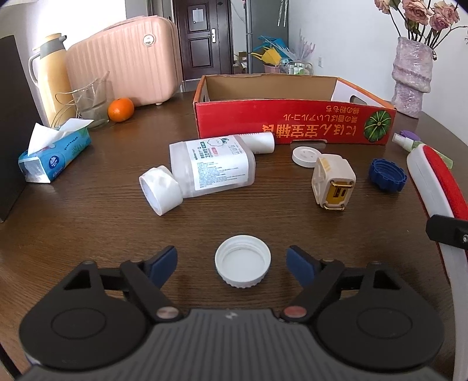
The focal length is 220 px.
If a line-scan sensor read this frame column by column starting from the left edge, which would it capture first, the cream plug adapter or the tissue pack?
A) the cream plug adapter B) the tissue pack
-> B
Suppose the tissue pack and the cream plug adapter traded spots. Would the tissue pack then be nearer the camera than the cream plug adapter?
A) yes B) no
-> A
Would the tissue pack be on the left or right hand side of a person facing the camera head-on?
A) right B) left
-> A
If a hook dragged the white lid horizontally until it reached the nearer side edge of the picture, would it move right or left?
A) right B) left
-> A
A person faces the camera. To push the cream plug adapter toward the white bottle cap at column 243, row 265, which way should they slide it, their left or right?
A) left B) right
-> B
